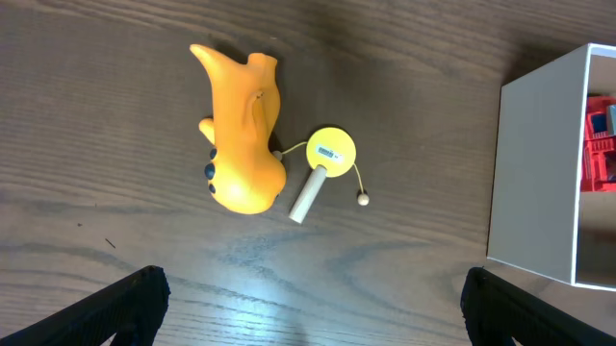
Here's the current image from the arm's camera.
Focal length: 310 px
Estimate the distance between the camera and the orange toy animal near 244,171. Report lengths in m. 0.252
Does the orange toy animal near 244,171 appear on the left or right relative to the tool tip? left
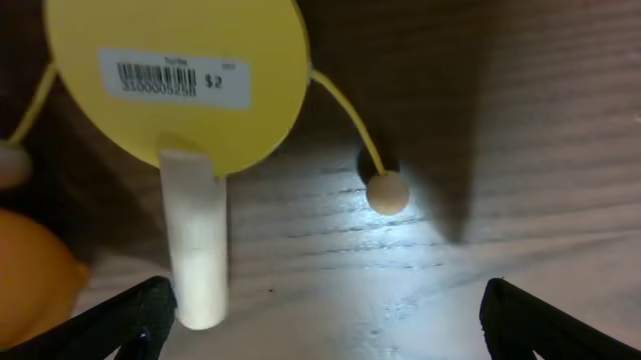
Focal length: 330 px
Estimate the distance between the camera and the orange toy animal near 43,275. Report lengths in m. 0.070
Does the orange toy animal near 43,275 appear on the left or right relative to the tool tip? left
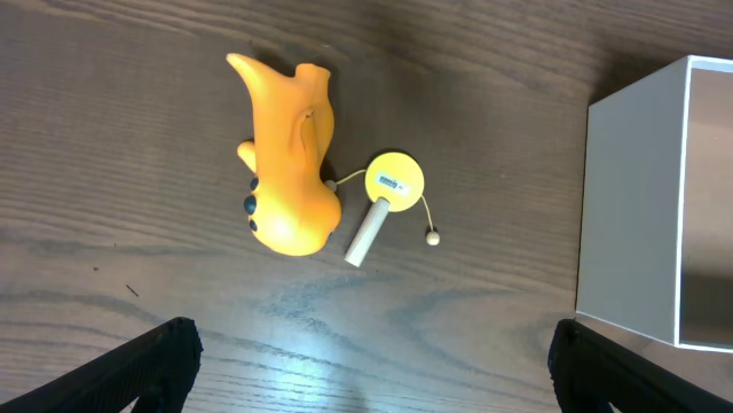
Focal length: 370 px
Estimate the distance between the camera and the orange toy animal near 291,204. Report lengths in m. 0.252
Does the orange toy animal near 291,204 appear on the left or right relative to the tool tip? left
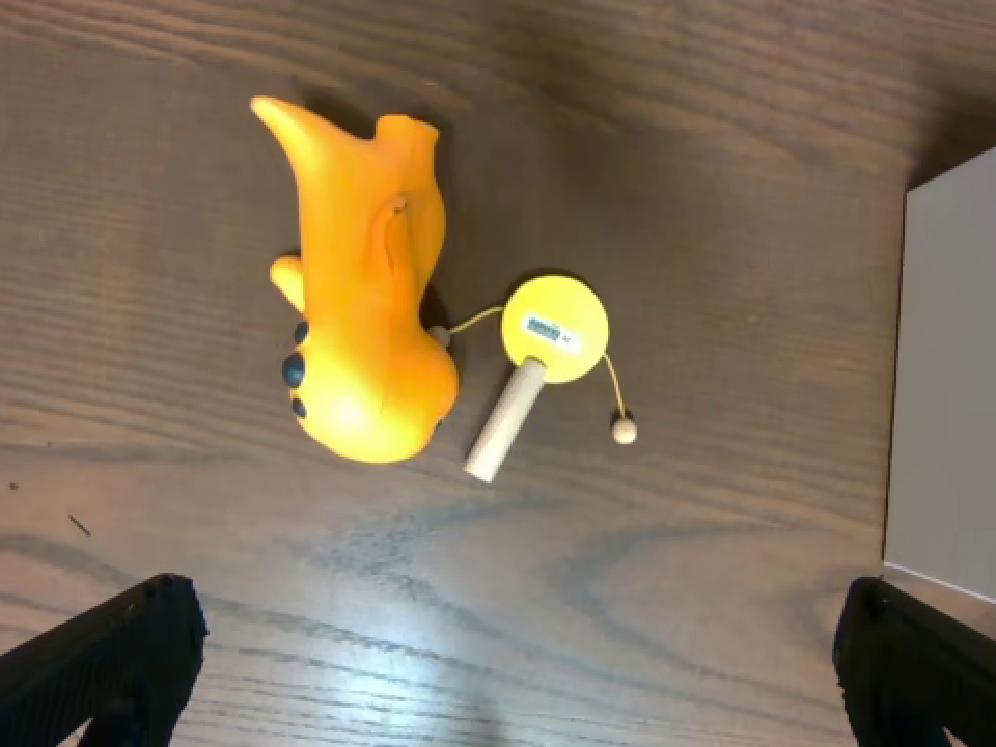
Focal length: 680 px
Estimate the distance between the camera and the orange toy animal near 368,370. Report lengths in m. 0.252
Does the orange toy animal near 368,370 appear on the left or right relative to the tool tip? left
